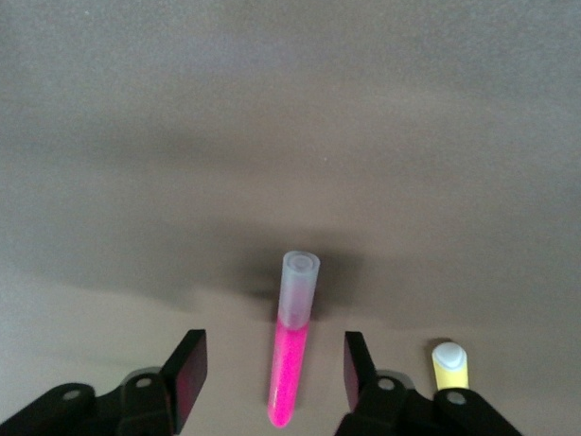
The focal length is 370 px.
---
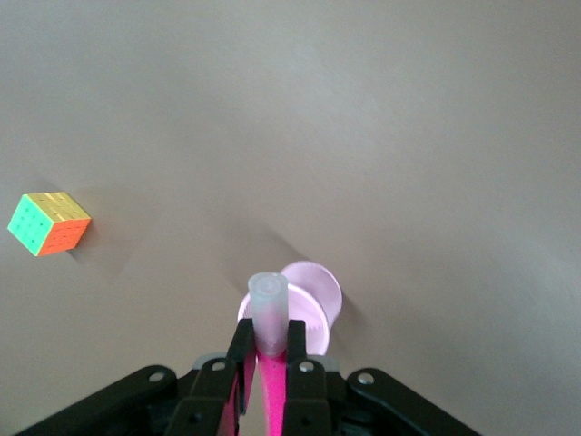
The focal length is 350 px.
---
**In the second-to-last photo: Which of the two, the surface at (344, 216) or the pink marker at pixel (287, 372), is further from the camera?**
The pink marker at pixel (287, 372).

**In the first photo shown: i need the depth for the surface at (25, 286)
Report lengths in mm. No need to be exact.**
About 191 mm.

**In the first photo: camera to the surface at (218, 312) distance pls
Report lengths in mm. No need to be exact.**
About 186 mm.

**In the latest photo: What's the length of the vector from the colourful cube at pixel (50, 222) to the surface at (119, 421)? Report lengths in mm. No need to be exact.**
About 437 mm.

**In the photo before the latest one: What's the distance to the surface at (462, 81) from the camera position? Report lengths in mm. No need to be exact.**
About 112 mm.

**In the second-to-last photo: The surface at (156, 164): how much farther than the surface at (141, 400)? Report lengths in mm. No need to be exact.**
About 38 mm.

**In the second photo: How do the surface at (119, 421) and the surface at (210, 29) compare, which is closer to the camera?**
The surface at (119, 421).

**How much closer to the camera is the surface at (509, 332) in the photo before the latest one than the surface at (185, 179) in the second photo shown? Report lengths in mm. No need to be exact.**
275 mm.

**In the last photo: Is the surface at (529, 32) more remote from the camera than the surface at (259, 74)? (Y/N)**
N.

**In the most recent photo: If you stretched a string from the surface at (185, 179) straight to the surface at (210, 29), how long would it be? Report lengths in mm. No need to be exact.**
About 180 mm.

